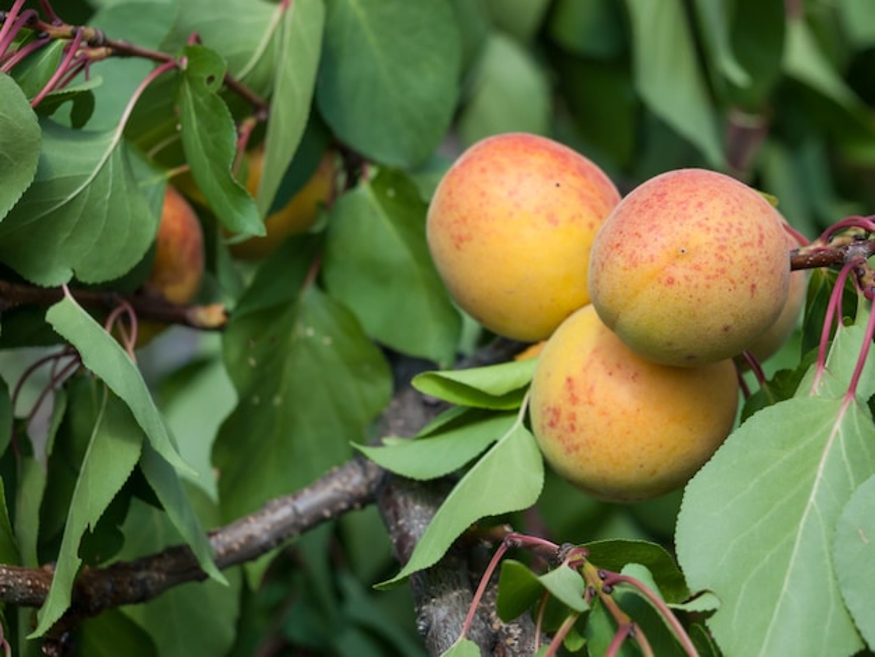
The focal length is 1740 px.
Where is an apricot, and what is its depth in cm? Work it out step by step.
Position in the image: (625, 413)
Edge pixels: (531, 383), (721, 442)
Span in pixels = √((721 − 531)² + (442 − 383)²) = 199 px
Actual span ≈ 4.5 cm
Distance = focal length × actual span / span in pixels = 1740 × 4.5 / 199 = 39.3 cm
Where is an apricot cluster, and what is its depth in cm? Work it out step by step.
Position in the image: (615, 302)
Edge pixels: (470, 148), (733, 422)
Span in pixels = √((733 − 470)² + (422 − 148)²) = 380 px
Actual span ≈ 8.6 cm
Distance = focal length × actual span / span in pixels = 1740 × 8.6 / 380 = 39.4 cm
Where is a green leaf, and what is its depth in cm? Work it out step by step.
Position in the image: (92, 494)
Edge pixels: (39, 633), (123, 404)
Span in pixels = √((123 − 39)² + (633 − 404)²) = 244 px
Actual span ≈ 5.6 cm
Distance = focal length × actual span / span in pixels = 1740 × 5.6 / 244 = 39.9 cm
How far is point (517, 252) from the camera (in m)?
0.42
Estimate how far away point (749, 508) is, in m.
0.36
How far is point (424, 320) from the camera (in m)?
0.51
